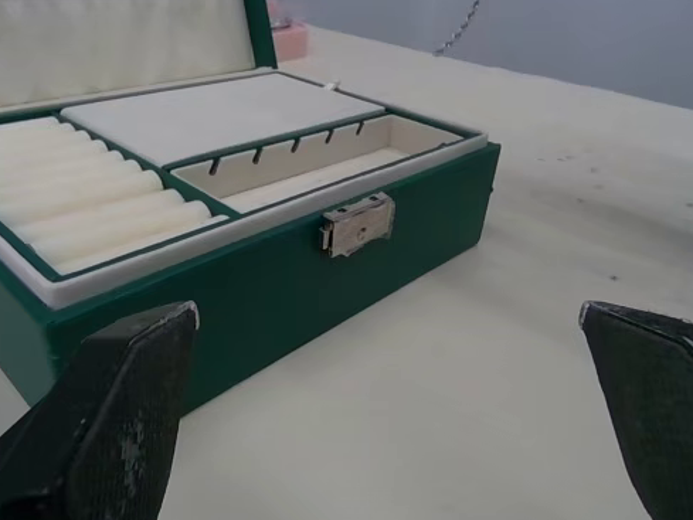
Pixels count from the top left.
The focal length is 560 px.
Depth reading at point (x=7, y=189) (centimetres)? 19.7 cm
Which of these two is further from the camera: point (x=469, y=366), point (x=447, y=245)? point (x=447, y=245)
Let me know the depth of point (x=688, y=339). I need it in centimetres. 7.3 cm
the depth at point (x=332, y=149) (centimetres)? 28.3 cm
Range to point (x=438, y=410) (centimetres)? 19.5 cm
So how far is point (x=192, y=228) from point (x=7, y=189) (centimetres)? 7.3 cm
